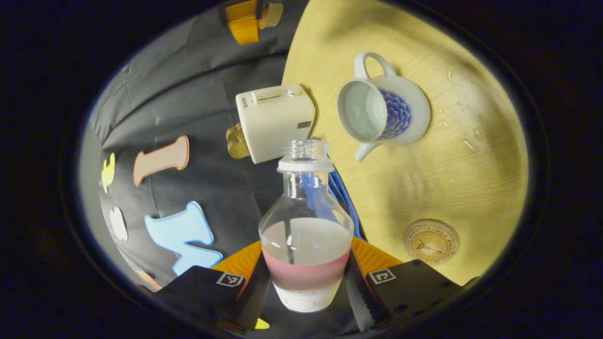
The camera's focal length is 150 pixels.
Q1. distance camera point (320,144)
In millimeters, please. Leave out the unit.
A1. 89

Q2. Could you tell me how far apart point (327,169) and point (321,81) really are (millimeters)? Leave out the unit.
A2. 270

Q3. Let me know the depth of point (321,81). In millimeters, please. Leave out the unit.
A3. 255

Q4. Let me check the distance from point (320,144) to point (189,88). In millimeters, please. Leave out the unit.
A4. 737

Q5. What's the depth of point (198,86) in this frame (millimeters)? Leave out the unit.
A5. 433

